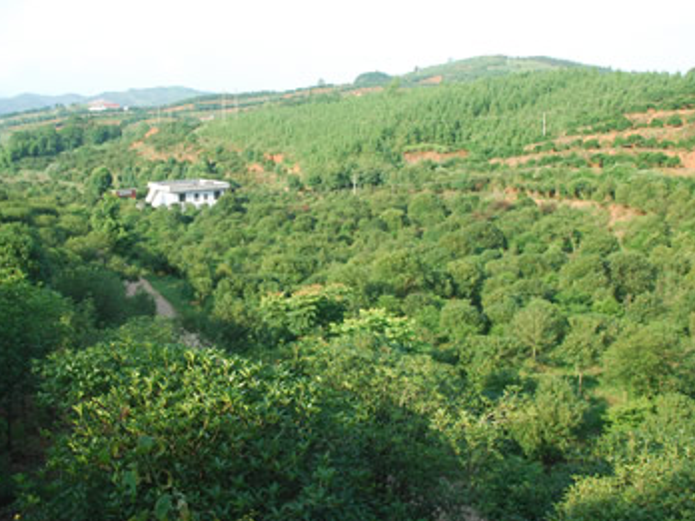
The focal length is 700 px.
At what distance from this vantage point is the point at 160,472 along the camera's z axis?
528 centimetres

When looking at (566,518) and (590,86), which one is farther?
(590,86)

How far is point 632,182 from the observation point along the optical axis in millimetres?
42192

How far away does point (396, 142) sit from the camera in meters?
67.6

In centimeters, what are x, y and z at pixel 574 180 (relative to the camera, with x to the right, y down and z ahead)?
(1414, -505, 4508)

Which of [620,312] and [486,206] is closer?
[620,312]

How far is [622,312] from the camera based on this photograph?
26.8 m

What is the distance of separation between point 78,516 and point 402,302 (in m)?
22.6

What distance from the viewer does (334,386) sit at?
9.31 meters

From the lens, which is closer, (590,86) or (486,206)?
(486,206)

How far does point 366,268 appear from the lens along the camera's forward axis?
30270mm

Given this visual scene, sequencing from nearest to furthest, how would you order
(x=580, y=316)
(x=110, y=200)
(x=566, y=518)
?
1. (x=566, y=518)
2. (x=580, y=316)
3. (x=110, y=200)

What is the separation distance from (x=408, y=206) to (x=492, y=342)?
25.3 m

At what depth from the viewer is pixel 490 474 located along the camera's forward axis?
925cm

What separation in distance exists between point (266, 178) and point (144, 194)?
1198 centimetres

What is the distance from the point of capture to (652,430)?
12.9m

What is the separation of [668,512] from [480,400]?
4061mm

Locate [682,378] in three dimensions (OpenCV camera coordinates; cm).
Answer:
(870, 307, 1910)

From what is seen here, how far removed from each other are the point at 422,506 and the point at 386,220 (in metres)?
35.5

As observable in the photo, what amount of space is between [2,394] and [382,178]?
4976cm

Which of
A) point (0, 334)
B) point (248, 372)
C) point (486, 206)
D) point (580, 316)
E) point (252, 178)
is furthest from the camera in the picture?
point (252, 178)

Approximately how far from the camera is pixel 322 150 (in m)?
67.3

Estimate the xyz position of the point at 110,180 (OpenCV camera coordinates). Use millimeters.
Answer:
(-24108, -8138, 68847)
